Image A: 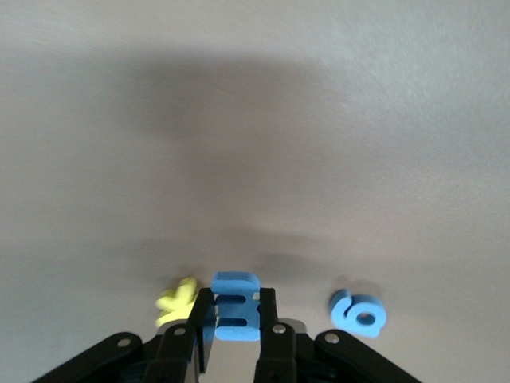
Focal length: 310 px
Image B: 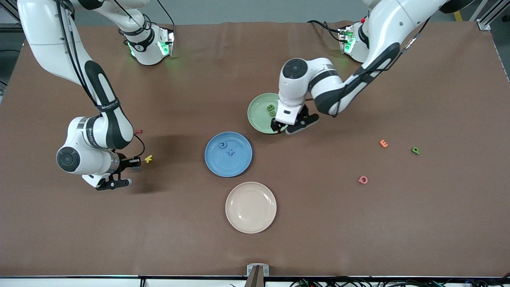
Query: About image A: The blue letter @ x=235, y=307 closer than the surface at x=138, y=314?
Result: Yes
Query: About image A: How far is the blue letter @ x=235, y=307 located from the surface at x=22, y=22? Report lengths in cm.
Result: 17.1 cm
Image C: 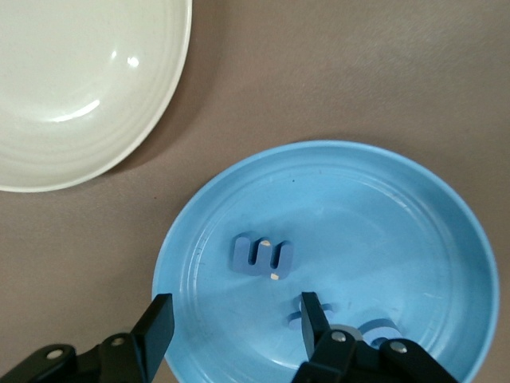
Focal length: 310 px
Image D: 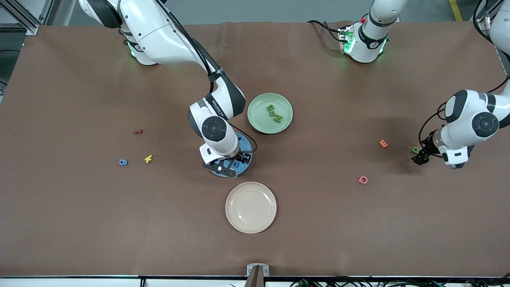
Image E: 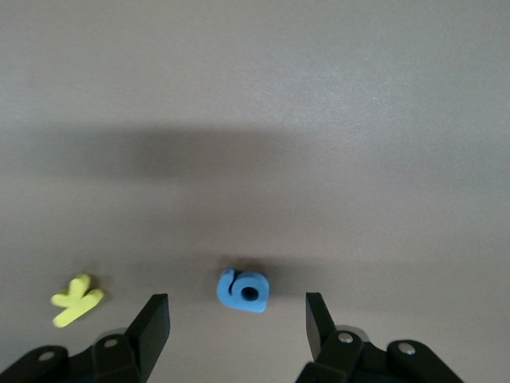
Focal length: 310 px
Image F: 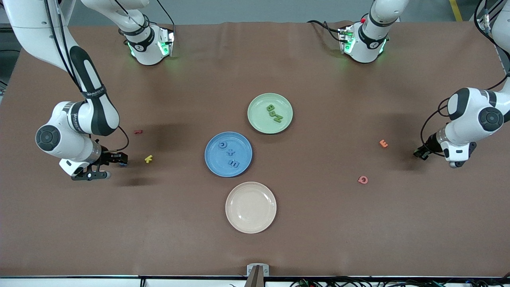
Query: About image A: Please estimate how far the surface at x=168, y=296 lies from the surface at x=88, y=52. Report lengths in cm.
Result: 14.1 cm
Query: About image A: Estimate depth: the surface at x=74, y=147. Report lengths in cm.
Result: 16.7 cm
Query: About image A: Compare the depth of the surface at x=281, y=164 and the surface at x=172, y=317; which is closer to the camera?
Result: The surface at x=281, y=164
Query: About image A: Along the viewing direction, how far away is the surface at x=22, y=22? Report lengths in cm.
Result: 14.7 cm
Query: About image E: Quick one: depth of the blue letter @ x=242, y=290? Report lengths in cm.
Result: 19.7 cm
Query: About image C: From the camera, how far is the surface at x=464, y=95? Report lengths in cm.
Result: 17.7 cm
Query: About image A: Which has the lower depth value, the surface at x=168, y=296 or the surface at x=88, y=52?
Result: The surface at x=88, y=52
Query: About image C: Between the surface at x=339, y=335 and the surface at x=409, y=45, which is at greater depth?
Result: The surface at x=409, y=45
